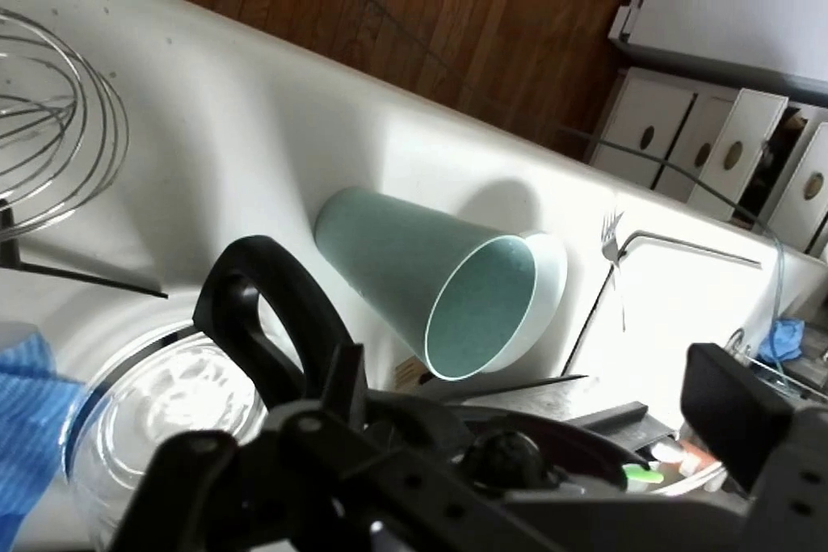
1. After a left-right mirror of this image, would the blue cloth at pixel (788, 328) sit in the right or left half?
Left.
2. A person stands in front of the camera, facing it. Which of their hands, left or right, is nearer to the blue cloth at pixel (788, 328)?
Left.
